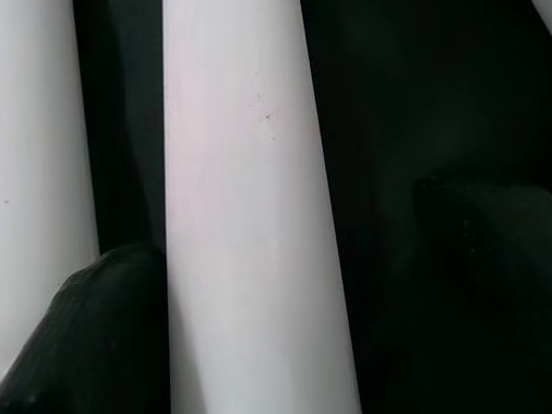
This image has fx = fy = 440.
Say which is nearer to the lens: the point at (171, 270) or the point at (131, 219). point at (171, 270)
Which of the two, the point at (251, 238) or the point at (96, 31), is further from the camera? point at (96, 31)
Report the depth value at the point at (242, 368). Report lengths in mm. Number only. 74
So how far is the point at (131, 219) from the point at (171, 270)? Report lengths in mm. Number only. 30
